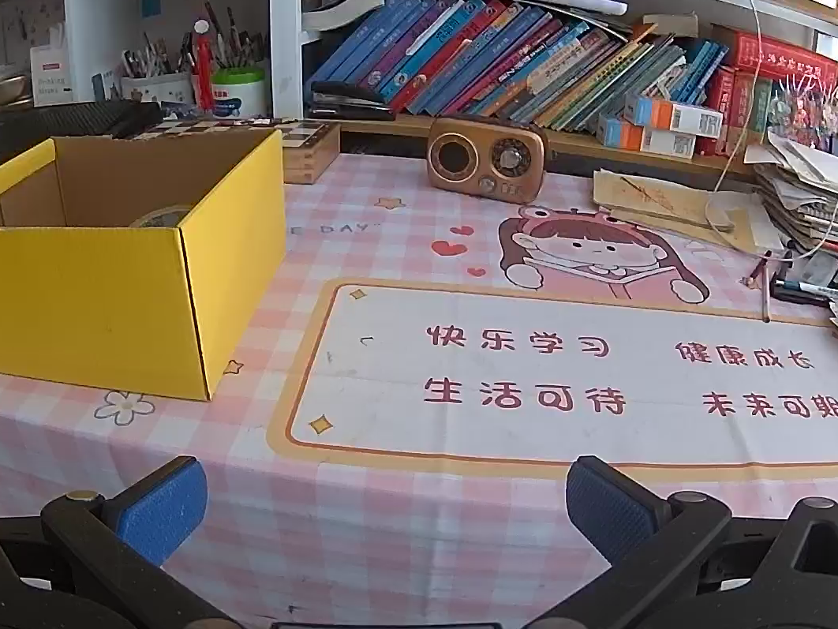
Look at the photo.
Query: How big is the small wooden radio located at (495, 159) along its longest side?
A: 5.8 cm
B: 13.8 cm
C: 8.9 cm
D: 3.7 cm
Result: B
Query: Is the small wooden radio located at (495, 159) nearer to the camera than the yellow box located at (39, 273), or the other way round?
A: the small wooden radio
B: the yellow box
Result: B
